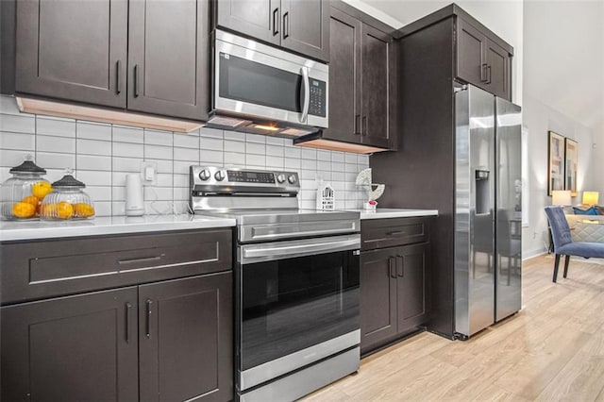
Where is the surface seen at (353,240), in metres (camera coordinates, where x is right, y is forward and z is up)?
(0.29, 1.98, -0.22)

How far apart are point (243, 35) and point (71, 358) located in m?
1.62

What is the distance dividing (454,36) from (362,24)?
2.12ft

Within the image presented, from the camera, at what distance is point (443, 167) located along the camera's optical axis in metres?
2.50

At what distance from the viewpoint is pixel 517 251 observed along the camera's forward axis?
9.43 ft

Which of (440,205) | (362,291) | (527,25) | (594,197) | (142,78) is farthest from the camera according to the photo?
(594,197)

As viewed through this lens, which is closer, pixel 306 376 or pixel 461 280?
pixel 306 376

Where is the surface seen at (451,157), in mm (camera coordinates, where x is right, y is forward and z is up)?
(1055, 2443, 309)

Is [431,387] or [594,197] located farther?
[594,197]

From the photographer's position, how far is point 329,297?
1.87 m

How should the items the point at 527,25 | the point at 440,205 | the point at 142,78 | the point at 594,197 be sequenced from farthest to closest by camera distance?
the point at 594,197
the point at 527,25
the point at 440,205
the point at 142,78

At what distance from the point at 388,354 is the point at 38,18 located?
2.48 meters

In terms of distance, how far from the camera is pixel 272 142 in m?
2.41

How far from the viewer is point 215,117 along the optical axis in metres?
1.85

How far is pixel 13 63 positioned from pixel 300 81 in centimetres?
133

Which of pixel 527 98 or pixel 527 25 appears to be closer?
pixel 527 25

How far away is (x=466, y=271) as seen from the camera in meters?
2.44

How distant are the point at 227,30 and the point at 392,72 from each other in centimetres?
145

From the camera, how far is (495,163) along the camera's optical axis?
8.73 ft

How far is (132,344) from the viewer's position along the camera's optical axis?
132 centimetres

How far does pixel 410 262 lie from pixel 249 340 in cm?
132

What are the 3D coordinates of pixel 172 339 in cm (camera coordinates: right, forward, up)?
(-53, 141, -56)

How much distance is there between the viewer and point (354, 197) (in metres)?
2.96
